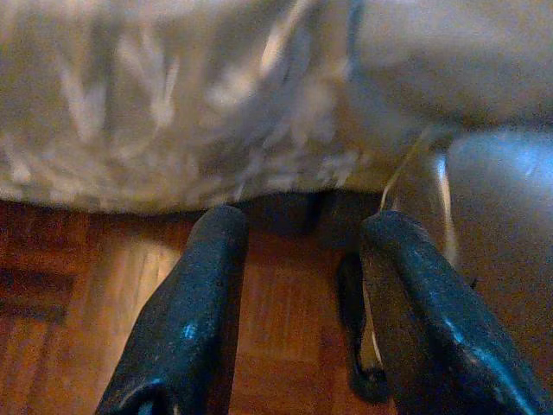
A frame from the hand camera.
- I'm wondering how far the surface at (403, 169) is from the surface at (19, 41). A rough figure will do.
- 0.20 m
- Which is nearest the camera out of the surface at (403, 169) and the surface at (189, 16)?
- the surface at (189, 16)
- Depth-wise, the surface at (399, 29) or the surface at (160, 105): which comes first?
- the surface at (399, 29)
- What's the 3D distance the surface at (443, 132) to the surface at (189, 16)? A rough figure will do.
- 0.13 m
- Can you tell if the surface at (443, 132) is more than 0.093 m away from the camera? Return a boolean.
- true
